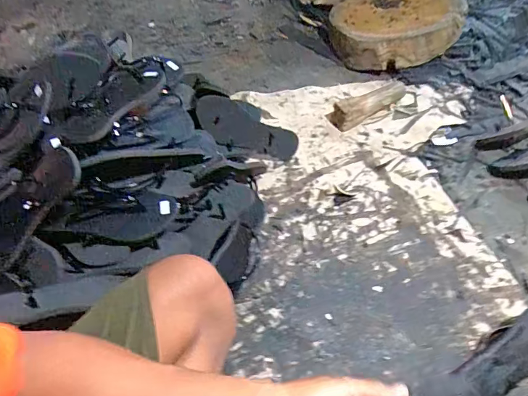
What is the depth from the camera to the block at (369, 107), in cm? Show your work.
Opposite edges: (330, 123), (403, 83)
Actual size across the line of sight ≈ 20.7 cm
Size in the image = sqrt((403 - 330)^2 + (123 - 83)^2) = 83 px
Focal length ≈ 420 px
Distance = focal length * actual size / size in the image = 420 * 20.7 / 83 = 104.7 cm
